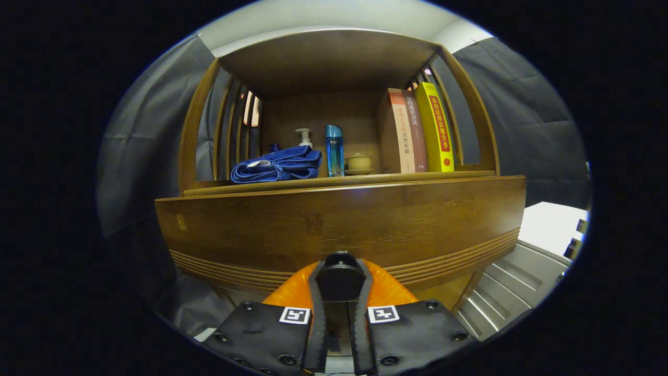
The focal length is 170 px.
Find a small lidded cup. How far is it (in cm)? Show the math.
Location: (359, 161)
Endpoints: (346, 164), (371, 164)
Span in the image = 371 - 346 = 25 px
True span ≈ 8.1 cm
Depth = focal length * true span / span in the image = 170 * 8.1 / 25 = 55.1 cm
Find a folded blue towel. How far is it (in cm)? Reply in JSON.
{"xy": [276, 166], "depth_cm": 33.7}
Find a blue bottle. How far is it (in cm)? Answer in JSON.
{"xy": [334, 149], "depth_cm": 54.9}
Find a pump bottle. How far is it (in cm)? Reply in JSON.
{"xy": [304, 138], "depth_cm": 57.0}
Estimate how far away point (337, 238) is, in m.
0.20
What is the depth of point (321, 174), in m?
0.61
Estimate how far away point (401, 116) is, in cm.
40.5
